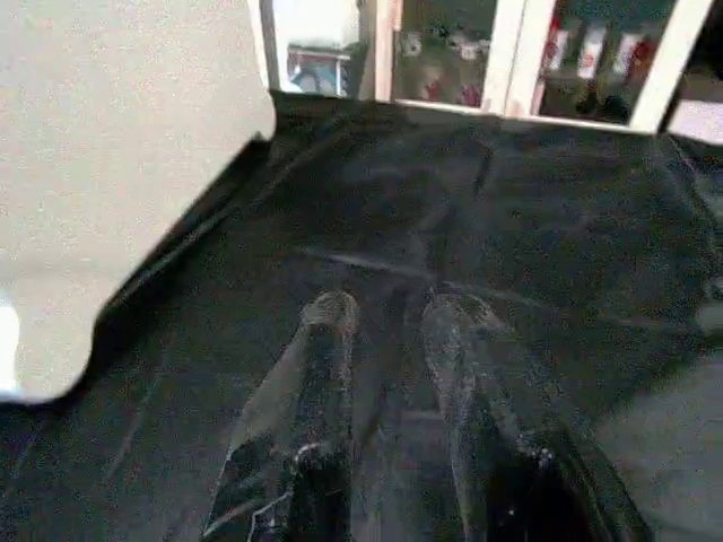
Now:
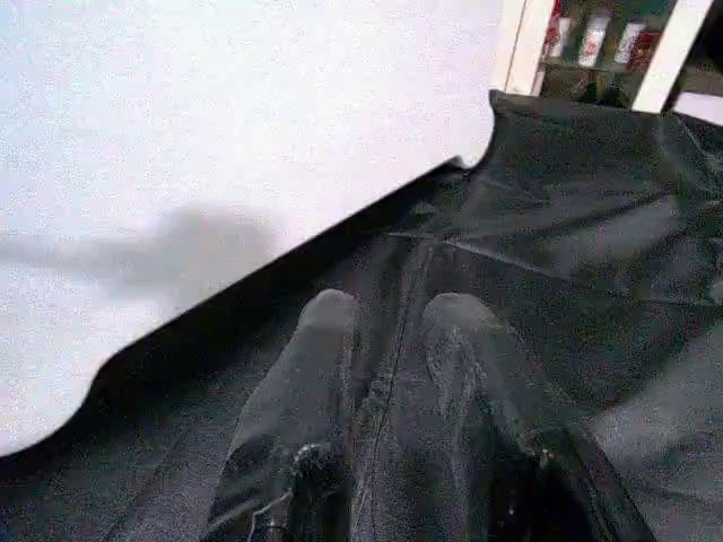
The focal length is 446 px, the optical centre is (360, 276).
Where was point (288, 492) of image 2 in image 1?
on the gripper
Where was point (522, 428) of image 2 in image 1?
on the gripper
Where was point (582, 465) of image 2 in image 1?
on the gripper
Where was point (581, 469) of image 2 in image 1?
on the gripper
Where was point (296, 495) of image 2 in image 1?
on the gripper
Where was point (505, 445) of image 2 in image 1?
on the gripper
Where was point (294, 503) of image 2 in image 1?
on the gripper
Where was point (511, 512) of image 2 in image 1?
on the gripper
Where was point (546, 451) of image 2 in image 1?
on the gripper
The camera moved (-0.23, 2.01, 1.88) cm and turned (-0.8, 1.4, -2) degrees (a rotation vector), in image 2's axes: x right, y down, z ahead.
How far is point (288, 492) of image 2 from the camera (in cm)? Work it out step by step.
In image 1: it moves with the camera, so can't triangulate
Depth by eye ≈ 5.9 cm
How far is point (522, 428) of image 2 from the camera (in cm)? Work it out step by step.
In image 1: it moves with the camera, so can't triangulate
Depth by eye ≈ 6.7 cm
